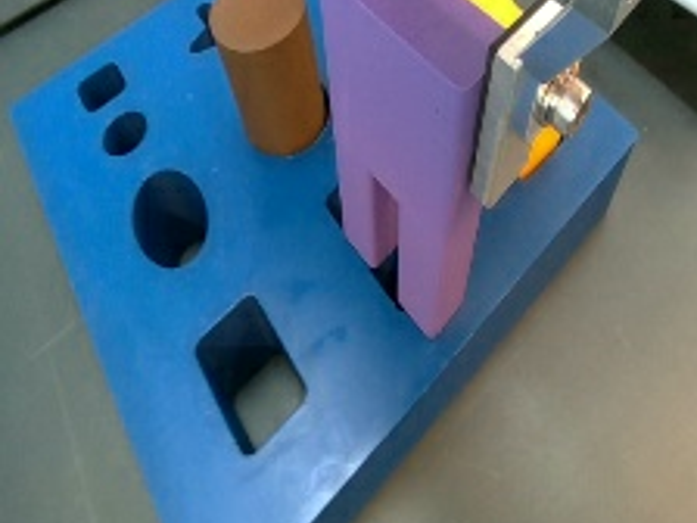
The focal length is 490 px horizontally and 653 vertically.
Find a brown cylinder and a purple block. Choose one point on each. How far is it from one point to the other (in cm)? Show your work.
Brown cylinder: pixel (259, 23), depth: about 19.8 cm
Purple block: pixel (406, 51), depth: about 12.0 cm
Offset in the image plane: about 6.2 cm
Depth offset = 19.8 - 12.0 = 7.8 cm
Straight-line distance = sqrt(offset in the image plane^2 + depth offset^2) = sqrt(6.2^2 + 7.8^2) = 10.0 cm
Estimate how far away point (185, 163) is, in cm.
23.3
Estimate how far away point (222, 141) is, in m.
0.24
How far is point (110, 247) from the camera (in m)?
0.21
